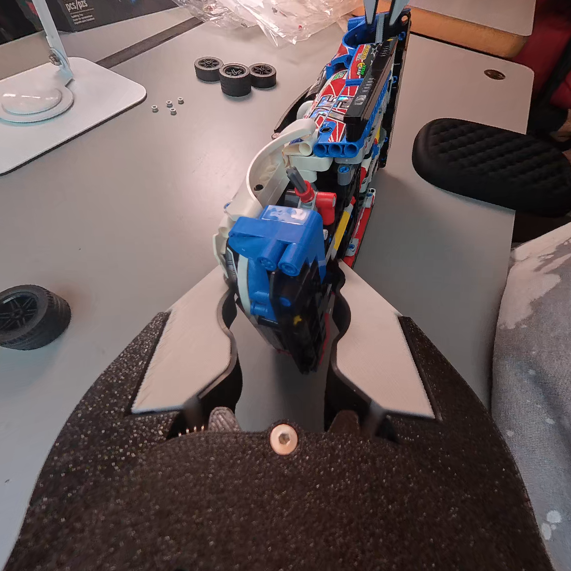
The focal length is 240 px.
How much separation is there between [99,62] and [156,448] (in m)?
0.548

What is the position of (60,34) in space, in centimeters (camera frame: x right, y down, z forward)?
(-37.3, -41.6, 39.7)

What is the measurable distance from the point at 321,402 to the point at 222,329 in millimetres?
118

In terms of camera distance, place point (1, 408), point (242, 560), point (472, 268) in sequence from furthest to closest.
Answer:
1. point (472, 268)
2. point (1, 408)
3. point (242, 560)

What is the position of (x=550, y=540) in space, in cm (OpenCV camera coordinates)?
(15.2, 14.6, 13.7)

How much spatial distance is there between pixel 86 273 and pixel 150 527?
226mm

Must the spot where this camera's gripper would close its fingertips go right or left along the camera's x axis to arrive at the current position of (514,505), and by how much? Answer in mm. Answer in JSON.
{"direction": "right", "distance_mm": 44}

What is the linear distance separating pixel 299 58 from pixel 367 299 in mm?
499

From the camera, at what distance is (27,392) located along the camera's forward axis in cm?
16.1

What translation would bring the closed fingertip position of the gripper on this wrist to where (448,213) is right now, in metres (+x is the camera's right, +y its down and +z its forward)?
(0.178, -0.065, 0.109)

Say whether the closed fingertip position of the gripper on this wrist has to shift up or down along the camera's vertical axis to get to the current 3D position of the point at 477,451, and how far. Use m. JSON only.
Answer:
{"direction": "down", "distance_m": 0.052}

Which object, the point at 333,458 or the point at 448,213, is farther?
the point at 448,213

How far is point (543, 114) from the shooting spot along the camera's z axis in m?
0.807

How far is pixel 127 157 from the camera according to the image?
27.2cm

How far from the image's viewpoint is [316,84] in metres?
0.187

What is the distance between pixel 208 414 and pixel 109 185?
0.283 m

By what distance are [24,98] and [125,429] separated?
44.6 centimetres

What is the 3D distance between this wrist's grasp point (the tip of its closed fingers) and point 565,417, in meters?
0.185

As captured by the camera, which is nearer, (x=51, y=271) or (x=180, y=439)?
(x=180, y=439)

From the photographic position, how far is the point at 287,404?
0.167 m

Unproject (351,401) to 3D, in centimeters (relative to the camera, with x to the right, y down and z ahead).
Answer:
(1.9, 3.4, 6.9)

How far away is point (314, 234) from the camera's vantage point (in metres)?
0.081

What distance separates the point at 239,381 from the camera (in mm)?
79

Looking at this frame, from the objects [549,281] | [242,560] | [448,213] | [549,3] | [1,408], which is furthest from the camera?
[549,3]

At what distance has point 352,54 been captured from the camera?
15.6cm

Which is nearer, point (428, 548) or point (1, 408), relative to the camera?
point (428, 548)

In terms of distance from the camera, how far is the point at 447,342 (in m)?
0.195
